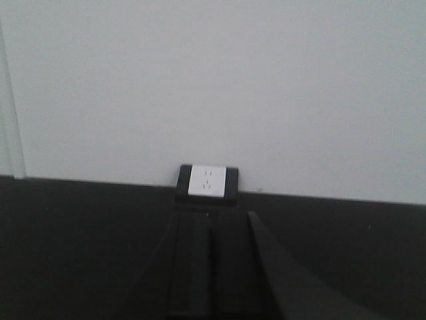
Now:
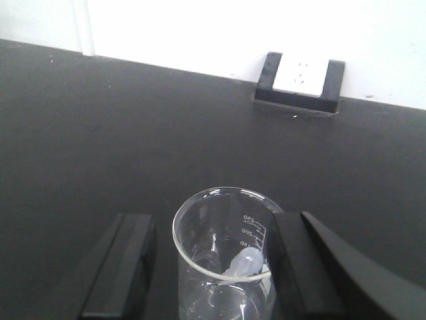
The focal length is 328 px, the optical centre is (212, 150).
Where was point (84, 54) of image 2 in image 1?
[15, 177]
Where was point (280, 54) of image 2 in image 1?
[190, 165]
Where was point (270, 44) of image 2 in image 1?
[182, 156]
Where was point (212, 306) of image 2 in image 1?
out of view
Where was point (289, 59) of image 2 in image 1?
[197, 169]
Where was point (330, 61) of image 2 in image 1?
[227, 167]
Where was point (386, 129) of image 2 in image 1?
[272, 216]
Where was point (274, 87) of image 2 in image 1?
[189, 192]
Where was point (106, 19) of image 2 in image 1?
[37, 147]
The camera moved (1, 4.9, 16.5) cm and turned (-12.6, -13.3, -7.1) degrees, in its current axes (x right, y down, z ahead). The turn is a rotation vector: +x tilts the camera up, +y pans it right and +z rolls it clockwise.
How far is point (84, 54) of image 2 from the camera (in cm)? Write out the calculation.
In image 1: (15, 177)
Lens distortion: small
Corrected for the turn = (15, 177) rotated by (12.6, 13.3, 7.1) degrees = (108, 87)
Disparity in y = 87 - 54 = 33 px
Pixels from centre = 87 - 150 = -63 px
Depth = (focal length * move down - pixels from centre * move ahead) / disparity = (328 * 4.9 - (-63) * 16.5) / 33 = (1607.2 - (-1039.5)) / 33 = 2646.7 / 33 = 80.2 cm
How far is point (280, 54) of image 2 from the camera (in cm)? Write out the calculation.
In image 1: (190, 165)
Lens distortion: small
Corrected for the turn = (190, 165) rotated by (12.6, 13.3, 7.1) degrees = (270, 94)
Disparity in y = 94 - 54 = 40 px
Pixels from centre = 94 - 150 = -56 px
Depth = (focal length * move down - pixels from centre * move ahead) / disparity = (328 * 4.9 - (-56) * 16.5) / 40 = (1607.2 - (-924)) / 40 = 2531.2 / 40 = 63.3 cm
